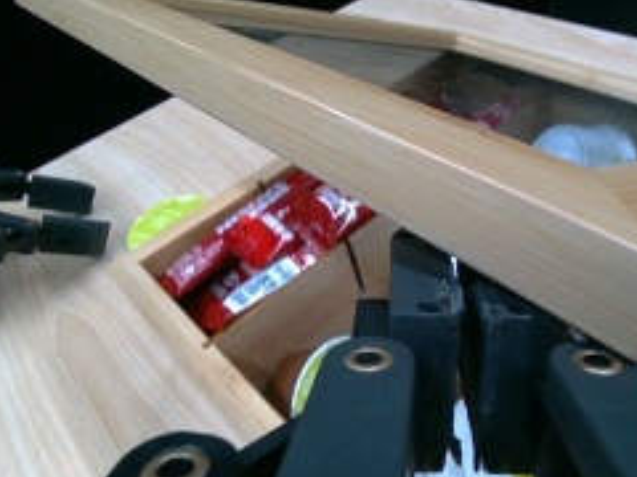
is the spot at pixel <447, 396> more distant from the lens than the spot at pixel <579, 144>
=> no
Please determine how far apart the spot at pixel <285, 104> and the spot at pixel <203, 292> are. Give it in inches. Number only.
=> 7.0
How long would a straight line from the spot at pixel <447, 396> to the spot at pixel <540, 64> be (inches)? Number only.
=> 10.6
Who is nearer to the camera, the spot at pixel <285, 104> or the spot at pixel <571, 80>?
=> spot at pixel <285, 104>
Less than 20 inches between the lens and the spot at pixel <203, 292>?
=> yes
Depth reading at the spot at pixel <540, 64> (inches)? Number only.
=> 11.8
